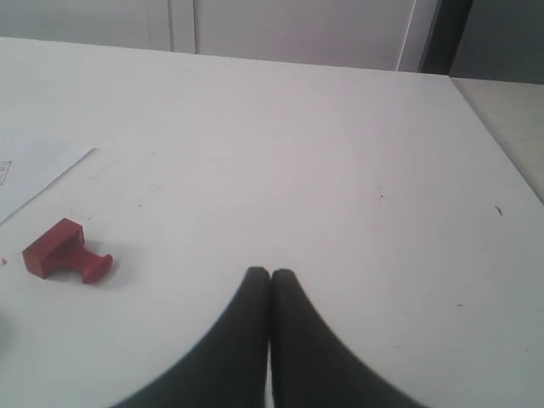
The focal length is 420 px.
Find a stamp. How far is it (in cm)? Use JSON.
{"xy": [64, 252], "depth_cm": 32.5}
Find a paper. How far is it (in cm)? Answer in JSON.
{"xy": [34, 175], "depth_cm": 42.6}
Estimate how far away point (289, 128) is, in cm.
51.5
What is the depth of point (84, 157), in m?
0.451
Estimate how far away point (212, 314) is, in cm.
29.9
